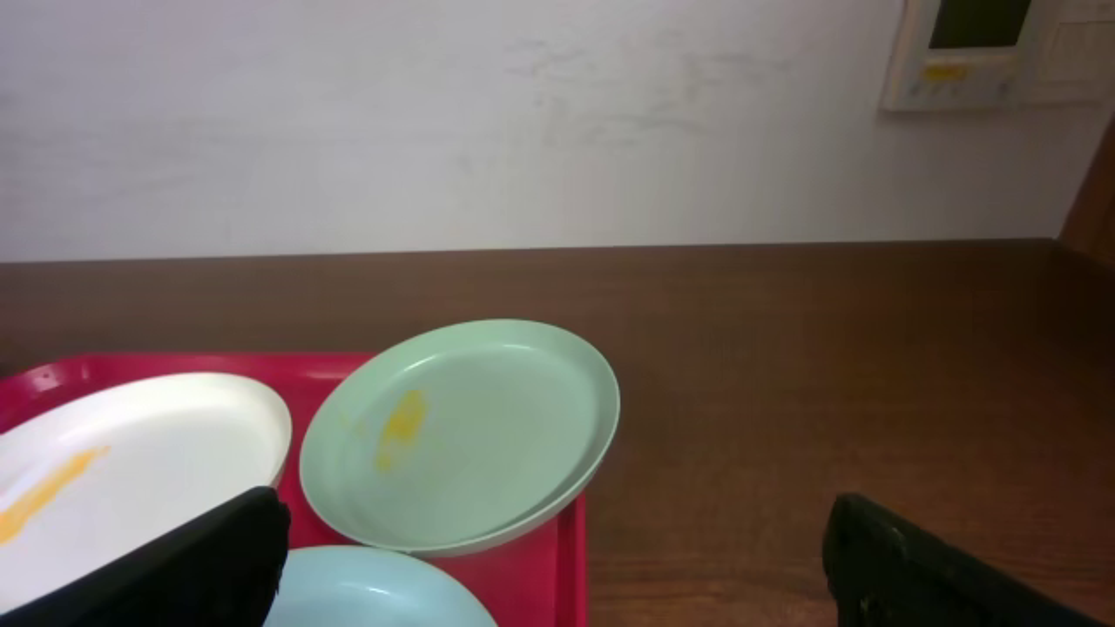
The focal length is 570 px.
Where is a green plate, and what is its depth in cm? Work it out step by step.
Position in the image: (459, 436)
Opposite edges: (306, 490), (618, 386)
Size in pixels = √((618 - 306)² + (490 - 386)²) = 329 px
Physical size ≈ 18.4 cm
Distance = focal length · physical size / size in pixels = 570 · 18.4 / 329 = 31.9 cm
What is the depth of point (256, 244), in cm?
62.8
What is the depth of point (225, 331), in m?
0.485
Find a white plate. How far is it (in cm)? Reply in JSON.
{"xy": [133, 458], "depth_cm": 34.6}
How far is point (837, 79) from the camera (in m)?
0.554
